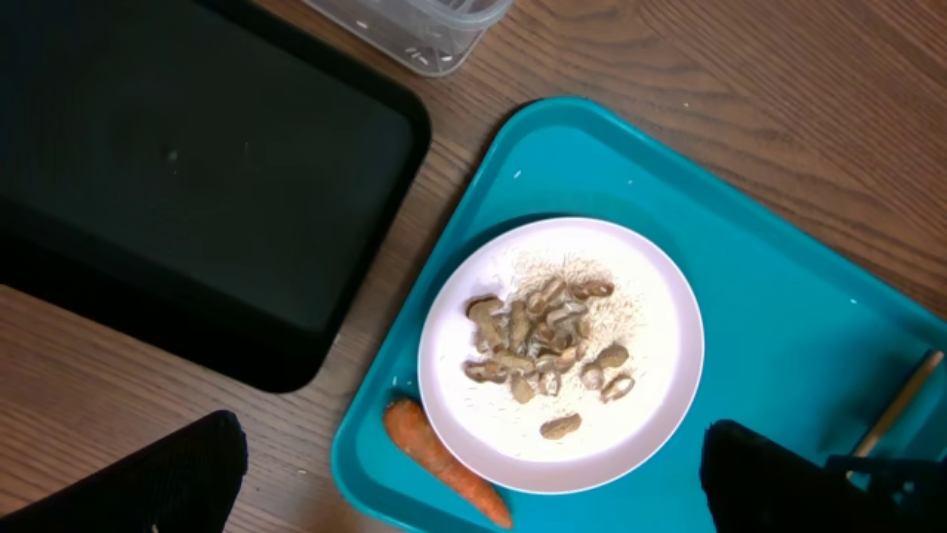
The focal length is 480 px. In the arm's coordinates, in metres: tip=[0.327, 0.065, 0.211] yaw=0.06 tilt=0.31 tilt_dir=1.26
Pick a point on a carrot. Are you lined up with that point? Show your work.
Carrot: at (409, 428)
Spot straight below the gripper: (435, 266)
Gap right in the picture ≈ -0.016 m
Gap up in the picture ≈ -0.098 m
Picture right, in the arm's axes = (cos(yaw), sin(yaw)) = (cos(0.06), sin(0.06)) = (0.998, 0.060)
Picture up, in the arm's axes = (-sin(yaw), cos(yaw)) = (-0.060, 0.998)
Move = gap right * picture right + gap up * picture up = -0.016 * (0.998, 0.060) + (-0.098) * (-0.060, 0.998) = (-0.010, -0.099) m
New position = tip + move = (0.327, 0.065) + (-0.010, -0.099) = (0.317, -0.034) m
Distance to move = sqrt((-0.010)^2 + (-0.099)^2) = 0.100 m
Lined up (within 0.02 m)? 0.100 >= 0.02, so no
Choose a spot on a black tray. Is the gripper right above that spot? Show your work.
Black tray: at (209, 162)
Spot straight below the gripper: (435, 266)
Gap right in the picture ≈ -0.132 m
Gap up in the picture ≈ 0.062 m
Picture right, in the arm's axes = (cos(yaw), sin(yaw)) = (cos(0.06), sin(0.06)) = (0.998, 0.060)
Picture up, in the arm's axes = (-sin(yaw), cos(yaw)) = (-0.060, 0.998)
Move = gap right * picture right + gap up * picture up = -0.132 * (0.998, 0.060) + 0.062 * (-0.060, 0.998) = (-0.135, 0.054) m
New position = tip + move = (0.327, 0.065) + (-0.135, 0.054) = (0.192, 0.119) m
Distance to move = sqrt((-0.135)^2 + 0.054^2) = 0.145 m
Lined up (within 0.02 m)? 0.145 >= 0.02, so no
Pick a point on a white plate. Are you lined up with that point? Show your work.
White plate: at (484, 437)
Spot straight below the gripper: (435, 266)
Gap right in the picture ≈ 0.033 m
Gap up in the picture ≈ -0.117 m
Picture right, in the arm's axes = (cos(yaw), sin(yaw)) = (cos(0.06), sin(0.06)) = (0.998, 0.060)
Picture up, in the arm's axes = (-sin(yaw), cos(yaw)) = (-0.060, 0.998)
Move = gap right * picture right + gap up * picture up = 0.033 * (0.998, 0.060) + (-0.117) * (-0.060, 0.998) = (0.040, -0.115) m
New position = tip + move = (0.327, 0.065) + (0.040, -0.115) = (0.367, -0.050) m
Distance to move = sqrt(0.040^2 + (-0.115)^2) = 0.122 m
Lined up (within 0.02 m)? 0.122 >= 0.02, so no
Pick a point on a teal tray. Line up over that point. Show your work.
Teal tray: at (820, 339)
Spot straight below the gripper: (435, 266)
Gap right in the picture ≈ 0.278 m
Gap up in the picture ≈ -0.057 m
Picture right, in the arm's axes = (cos(yaw), sin(yaw)) = (cos(0.06), sin(0.06)) = (0.998, 0.060)
Picture up, in the arm's axes = (-sin(yaw), cos(yaw)) = (-0.060, 0.998)
Move = gap right * picture right + gap up * picture up = 0.278 * (0.998, 0.060) + (-0.057) * (-0.060, 0.998) = (0.281, -0.040) m
New position = tip + move = (0.327, 0.065) + (0.281, -0.040) = (0.608, 0.025) m
Distance to move = sqrt(0.281^2 + (-0.040)^2) = 0.284 m
Already lined up (within 0.02 m)? 0.284 >= 0.02, so no
